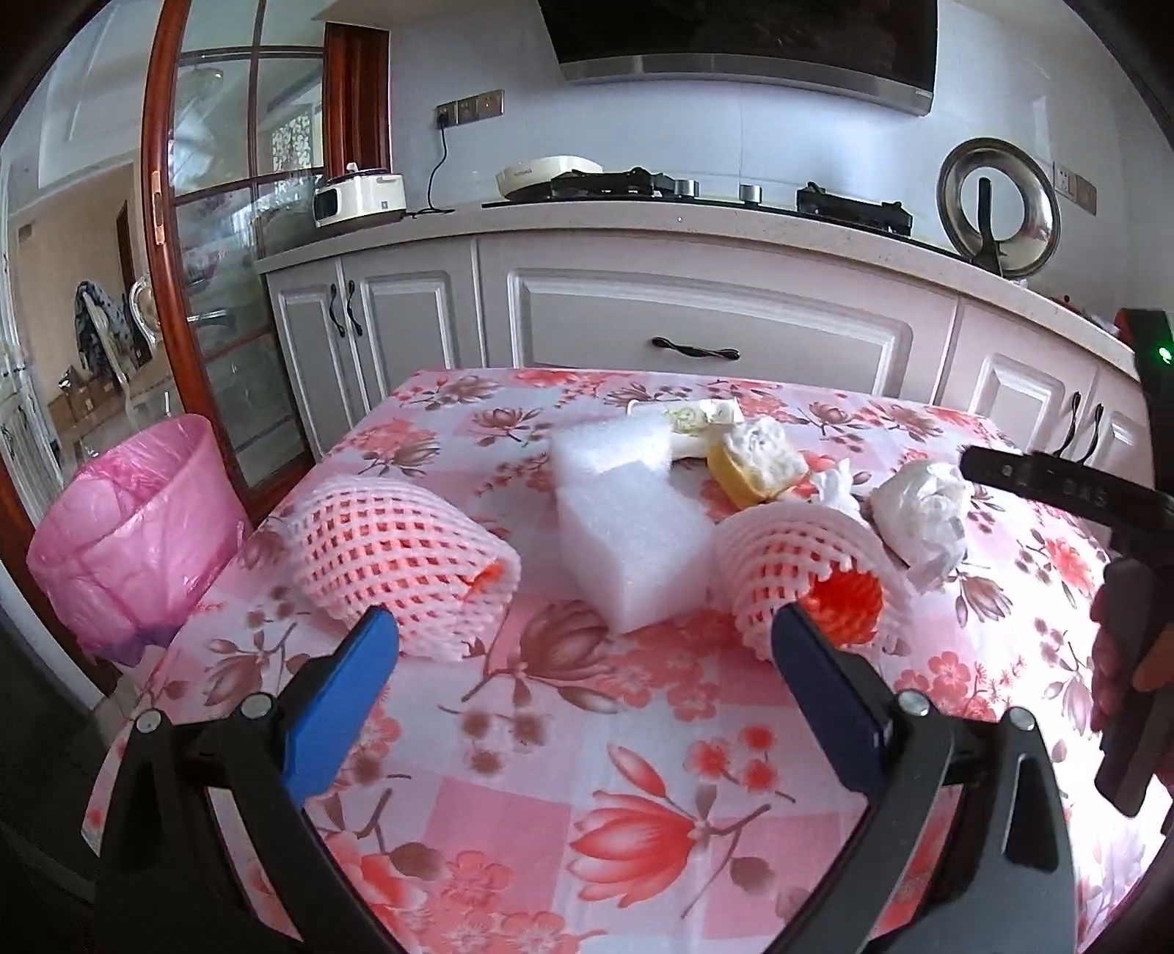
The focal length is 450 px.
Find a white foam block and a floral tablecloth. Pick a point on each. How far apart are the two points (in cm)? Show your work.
White foam block: at (632, 536), depth ≈ 19.7 cm
Floral tablecloth: at (661, 749), depth ≈ 17.0 cm
Difference in the image plane ≈ 9.3 cm
Depth difference = 19.7 − 17.0 = 2.7 cm
Distance = √(difference in the image plane² + depth difference²) = √(9.3² + 2.7²) = 9.7 cm
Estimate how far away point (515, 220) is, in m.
0.591
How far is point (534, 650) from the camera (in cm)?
21.6
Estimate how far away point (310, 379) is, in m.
1.059
